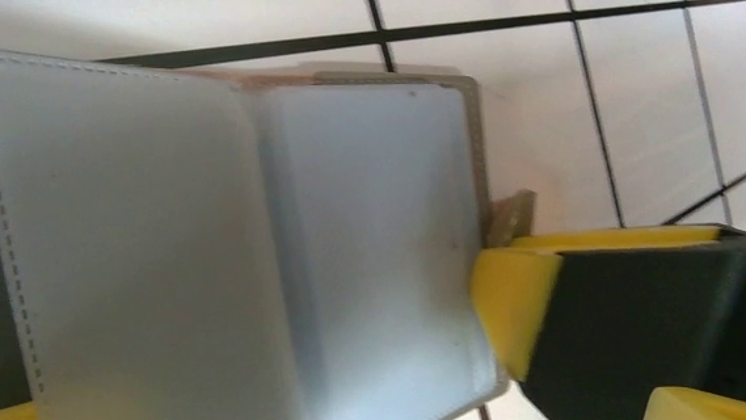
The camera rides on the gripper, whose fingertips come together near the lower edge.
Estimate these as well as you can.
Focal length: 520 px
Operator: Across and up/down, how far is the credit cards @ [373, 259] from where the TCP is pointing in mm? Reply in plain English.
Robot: 4 mm to the left and 3 mm up, then it's aligned.
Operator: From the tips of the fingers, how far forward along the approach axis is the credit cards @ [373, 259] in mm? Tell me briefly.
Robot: 49 mm more.
